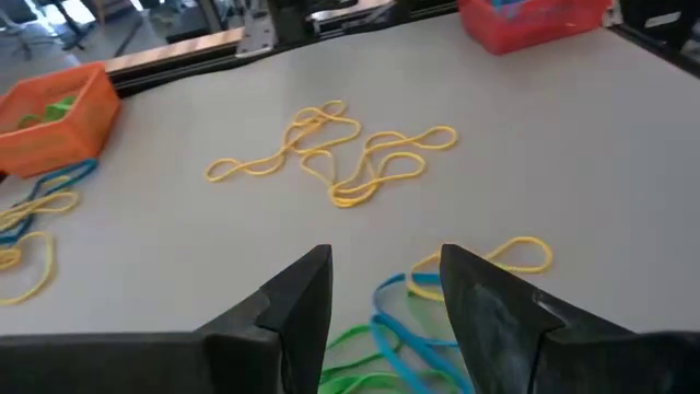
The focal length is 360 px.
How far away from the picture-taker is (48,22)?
3580mm

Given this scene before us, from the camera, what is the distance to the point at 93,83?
41.7 centimetres

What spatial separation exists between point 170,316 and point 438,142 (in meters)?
0.251

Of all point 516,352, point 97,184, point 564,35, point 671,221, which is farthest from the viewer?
point 564,35

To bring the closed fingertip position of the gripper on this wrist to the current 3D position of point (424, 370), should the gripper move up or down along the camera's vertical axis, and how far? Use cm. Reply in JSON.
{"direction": "down", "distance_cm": 7.2}

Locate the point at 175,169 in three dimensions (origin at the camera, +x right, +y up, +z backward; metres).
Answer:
(-0.180, 0.032, -0.357)

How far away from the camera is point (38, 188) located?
1.219ft

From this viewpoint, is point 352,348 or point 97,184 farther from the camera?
point 97,184

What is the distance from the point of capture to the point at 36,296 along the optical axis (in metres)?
0.274

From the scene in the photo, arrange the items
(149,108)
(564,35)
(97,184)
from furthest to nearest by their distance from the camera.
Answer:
1. (149,108)
2. (564,35)
3. (97,184)

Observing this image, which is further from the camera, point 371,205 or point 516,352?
point 371,205

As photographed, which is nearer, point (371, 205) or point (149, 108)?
point (371, 205)

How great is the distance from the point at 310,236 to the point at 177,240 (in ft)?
0.372

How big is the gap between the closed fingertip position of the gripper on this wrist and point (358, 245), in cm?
14.5

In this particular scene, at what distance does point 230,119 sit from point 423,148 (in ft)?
0.744

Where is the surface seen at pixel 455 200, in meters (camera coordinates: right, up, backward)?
(0.077, 0.000, -0.267)

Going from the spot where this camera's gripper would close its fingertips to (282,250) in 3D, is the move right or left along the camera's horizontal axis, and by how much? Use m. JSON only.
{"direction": "left", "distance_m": 0.063}

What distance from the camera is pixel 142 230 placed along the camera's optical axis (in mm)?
305

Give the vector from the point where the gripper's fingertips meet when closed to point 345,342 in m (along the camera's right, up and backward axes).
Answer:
(-0.015, -0.064, -0.098)

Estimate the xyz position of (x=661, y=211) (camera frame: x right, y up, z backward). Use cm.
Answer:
(20.3, -0.7, -23.1)

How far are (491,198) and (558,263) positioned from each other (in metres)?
0.065

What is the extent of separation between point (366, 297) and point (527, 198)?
13.8 cm

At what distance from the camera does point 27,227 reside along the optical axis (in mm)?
333

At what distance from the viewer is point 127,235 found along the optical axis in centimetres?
30.4

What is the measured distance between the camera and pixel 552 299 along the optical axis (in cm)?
7.0

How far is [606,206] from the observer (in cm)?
24.1

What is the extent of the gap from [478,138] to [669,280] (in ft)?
0.541
